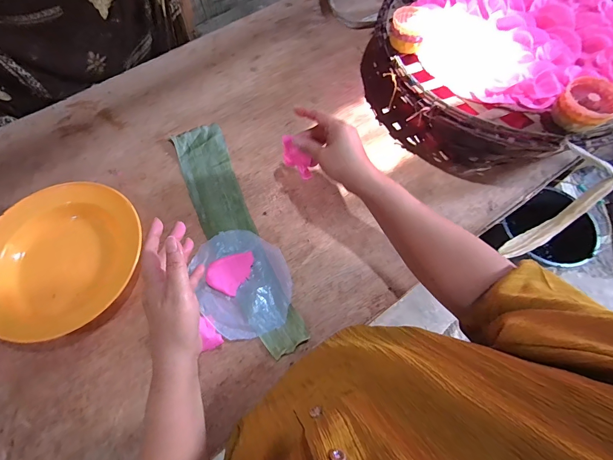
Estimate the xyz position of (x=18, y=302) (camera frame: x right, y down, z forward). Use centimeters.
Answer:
(-37.8, 9.5, 40.2)

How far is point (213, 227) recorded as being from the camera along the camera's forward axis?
47.6cm

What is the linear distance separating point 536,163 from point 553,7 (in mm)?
248

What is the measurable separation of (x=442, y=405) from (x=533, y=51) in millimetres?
509

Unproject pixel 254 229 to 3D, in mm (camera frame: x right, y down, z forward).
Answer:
(-80, -3, 481)

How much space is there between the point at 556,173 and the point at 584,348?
39.8 cm

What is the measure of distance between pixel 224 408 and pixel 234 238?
212mm

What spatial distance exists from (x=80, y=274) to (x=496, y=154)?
0.612 m

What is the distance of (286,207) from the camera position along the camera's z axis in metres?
0.504

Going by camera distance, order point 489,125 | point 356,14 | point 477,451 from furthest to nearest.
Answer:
point 356,14
point 489,125
point 477,451

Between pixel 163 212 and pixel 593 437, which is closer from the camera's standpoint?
pixel 593 437

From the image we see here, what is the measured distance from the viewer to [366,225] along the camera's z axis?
49.3 centimetres

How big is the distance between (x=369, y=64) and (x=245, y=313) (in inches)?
18.84

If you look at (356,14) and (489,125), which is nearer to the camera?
(489,125)

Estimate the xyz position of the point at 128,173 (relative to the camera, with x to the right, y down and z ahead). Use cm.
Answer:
(-29.8, -9.5, 51.3)

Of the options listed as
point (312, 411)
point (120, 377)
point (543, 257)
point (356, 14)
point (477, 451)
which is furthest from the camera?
point (543, 257)

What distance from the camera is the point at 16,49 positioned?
18.95 inches

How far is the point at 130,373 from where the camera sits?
0.392 meters

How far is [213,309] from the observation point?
427 mm

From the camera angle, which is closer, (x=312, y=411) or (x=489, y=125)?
(x=312, y=411)

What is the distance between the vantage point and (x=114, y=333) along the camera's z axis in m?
0.404

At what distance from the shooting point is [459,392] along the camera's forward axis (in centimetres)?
23.7

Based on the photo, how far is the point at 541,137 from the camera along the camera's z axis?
1.457 ft
